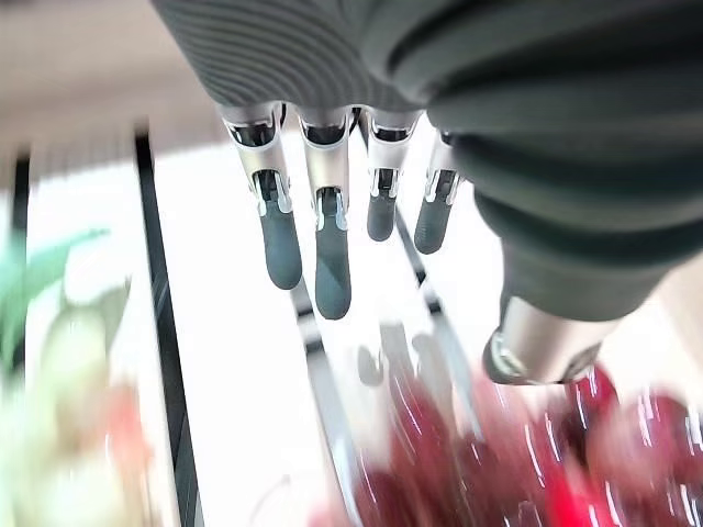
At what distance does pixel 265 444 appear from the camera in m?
0.196

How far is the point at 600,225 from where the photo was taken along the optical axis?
0.058 m

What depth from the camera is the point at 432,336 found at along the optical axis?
0.760 ft

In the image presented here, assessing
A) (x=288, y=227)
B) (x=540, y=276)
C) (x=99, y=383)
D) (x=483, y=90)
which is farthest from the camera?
(x=99, y=383)

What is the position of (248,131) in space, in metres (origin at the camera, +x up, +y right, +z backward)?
(0.044, -0.031, -0.099)

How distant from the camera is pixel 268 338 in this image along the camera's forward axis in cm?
21.8

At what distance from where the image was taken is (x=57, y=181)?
0.241 meters

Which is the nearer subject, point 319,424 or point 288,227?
point 288,227

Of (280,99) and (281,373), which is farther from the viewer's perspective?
(281,373)

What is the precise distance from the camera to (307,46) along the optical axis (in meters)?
0.064

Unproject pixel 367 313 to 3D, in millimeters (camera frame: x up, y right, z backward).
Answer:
(-19, 7, -233)

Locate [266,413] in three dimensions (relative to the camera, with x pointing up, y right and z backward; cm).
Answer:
(-7.5, -5.3, -20.2)

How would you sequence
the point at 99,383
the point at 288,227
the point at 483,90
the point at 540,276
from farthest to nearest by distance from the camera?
1. the point at 99,383
2. the point at 288,227
3. the point at 540,276
4. the point at 483,90

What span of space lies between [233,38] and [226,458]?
195 mm

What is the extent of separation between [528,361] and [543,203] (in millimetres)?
49

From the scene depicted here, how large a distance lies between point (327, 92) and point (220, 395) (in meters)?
0.179

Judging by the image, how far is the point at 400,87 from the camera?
64 millimetres

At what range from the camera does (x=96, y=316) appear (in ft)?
0.683

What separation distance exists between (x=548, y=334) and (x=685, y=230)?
0.117 feet

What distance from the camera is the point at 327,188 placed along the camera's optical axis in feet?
0.422

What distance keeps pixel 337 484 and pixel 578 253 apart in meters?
0.183

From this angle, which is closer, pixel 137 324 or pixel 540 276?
pixel 540 276
